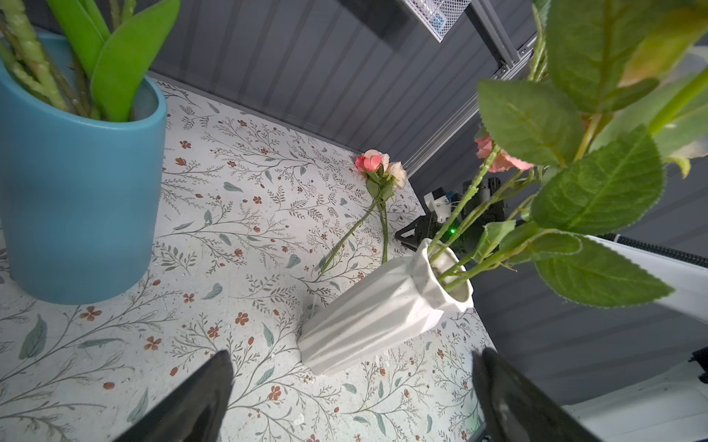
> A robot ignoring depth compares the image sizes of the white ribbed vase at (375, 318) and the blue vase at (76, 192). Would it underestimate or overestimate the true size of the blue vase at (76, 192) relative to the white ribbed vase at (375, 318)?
overestimate
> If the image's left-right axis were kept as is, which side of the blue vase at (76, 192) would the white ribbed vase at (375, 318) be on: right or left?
right
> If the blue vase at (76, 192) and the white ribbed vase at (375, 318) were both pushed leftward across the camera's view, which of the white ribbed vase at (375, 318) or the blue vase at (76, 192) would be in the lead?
the blue vase
